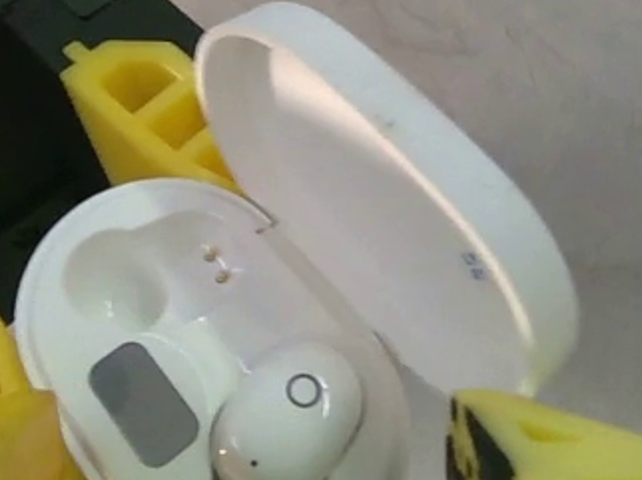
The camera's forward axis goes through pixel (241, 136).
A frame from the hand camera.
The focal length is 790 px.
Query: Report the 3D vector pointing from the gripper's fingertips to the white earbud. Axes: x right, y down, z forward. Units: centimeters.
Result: [0.3, 0.0, -0.1]
